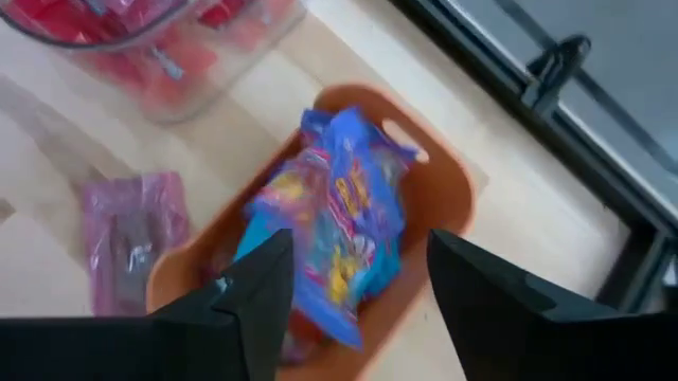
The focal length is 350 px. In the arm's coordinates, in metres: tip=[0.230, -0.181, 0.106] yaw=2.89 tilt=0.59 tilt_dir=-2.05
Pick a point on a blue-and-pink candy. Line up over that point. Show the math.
Blue-and-pink candy: at (339, 221)
Going straight down, the gripper lands at: (342, 253)
Gap right in the picture ≈ -0.002 m
Gap up in the picture ≈ 0.015 m
Picture right, in the arm's axes = (cos(yaw), sin(yaw)) = (cos(2.89), sin(2.89)) = (-0.969, 0.249)
Picture up, in the arm's axes = (-sin(yaw), cos(yaw)) = (-0.249, -0.969)
Move = gap right × picture right + gap up × picture up = -0.002 × (-0.969, 0.249) + 0.015 × (-0.249, -0.969) = (-0.002, -0.015) m
New position = tip + move = (0.230, -0.181) + (-0.002, -0.015) = (0.228, -0.196) m
Length of the move = √((-0.002)² + (-0.015)²) = 0.015 m
Lined up before moving (within 0.02 m)? 0.015 < 0.02, so yes
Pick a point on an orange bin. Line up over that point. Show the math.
Orange bin: at (445, 159)
Going straight down, the gripper lands at: (342, 253)
Gap right in the picture ≈ 0.057 m
Gap up in the picture ≈ 0.051 m
Picture right, in the arm's axes = (cos(yaw), sin(yaw)) = (cos(2.89), sin(2.89)) = (-0.969, 0.249)
Picture up, in the arm's axes = (-sin(yaw), cos(yaw)) = (-0.249, -0.969)
Move = gap right × picture right + gap up × picture up = 0.057 × (-0.969, 0.249) + 0.051 × (-0.249, -0.969) = (-0.068, -0.035) m
New position = tip + move = (0.230, -0.181) + (-0.068, -0.035) = (0.162, -0.216) m
Length of the move = √((-0.068)² + (-0.035)²) = 0.076 m
Lined up before moving (within 0.02 m)? 0.076 ≥ 0.02, so no
